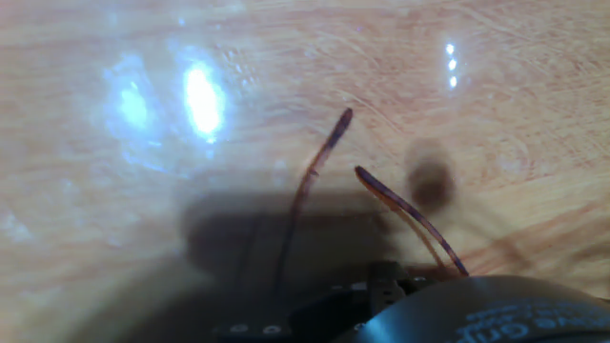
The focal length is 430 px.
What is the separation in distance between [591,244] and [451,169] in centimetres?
9.6

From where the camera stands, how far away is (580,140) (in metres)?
0.239

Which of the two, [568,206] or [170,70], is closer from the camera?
[170,70]

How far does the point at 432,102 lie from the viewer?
221mm

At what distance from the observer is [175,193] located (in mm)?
198

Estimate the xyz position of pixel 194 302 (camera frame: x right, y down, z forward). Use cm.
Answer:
(-5.4, 6.1, 20.2)

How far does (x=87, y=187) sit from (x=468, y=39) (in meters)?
0.198

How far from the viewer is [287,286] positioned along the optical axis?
211 millimetres

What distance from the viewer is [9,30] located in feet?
0.597

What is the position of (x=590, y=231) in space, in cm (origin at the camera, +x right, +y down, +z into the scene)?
(15.7, 3.2, 24.3)

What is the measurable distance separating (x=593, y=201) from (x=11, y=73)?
29.7 centimetres

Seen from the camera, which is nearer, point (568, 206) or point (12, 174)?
point (12, 174)

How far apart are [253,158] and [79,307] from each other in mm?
101

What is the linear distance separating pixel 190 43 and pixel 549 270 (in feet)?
0.727

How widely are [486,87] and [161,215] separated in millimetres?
175

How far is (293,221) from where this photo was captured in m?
0.210

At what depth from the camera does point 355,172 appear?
0.215 m

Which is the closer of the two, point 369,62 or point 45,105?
point 45,105

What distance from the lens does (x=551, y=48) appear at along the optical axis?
233 mm

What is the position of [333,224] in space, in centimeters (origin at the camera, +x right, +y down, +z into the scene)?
(1.1, 2.5, 21.4)

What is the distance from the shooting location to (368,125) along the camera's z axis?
215 millimetres
